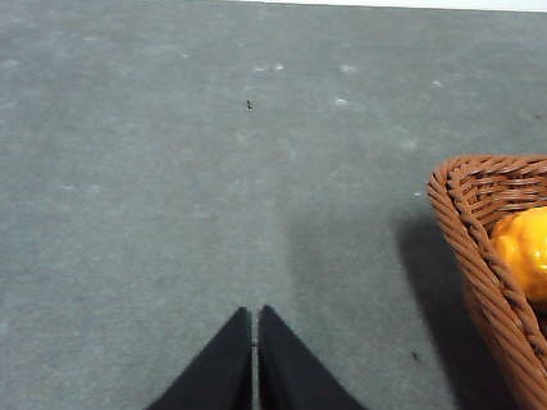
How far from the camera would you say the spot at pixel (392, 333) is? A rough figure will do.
11 inches
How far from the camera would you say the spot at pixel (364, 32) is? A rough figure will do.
25 inches
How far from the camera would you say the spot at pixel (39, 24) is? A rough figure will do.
24 inches
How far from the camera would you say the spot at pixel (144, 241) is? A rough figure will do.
13 inches
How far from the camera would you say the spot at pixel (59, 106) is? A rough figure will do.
18 inches
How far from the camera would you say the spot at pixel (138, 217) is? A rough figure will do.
14 inches
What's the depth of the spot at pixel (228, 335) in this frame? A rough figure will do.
4 inches
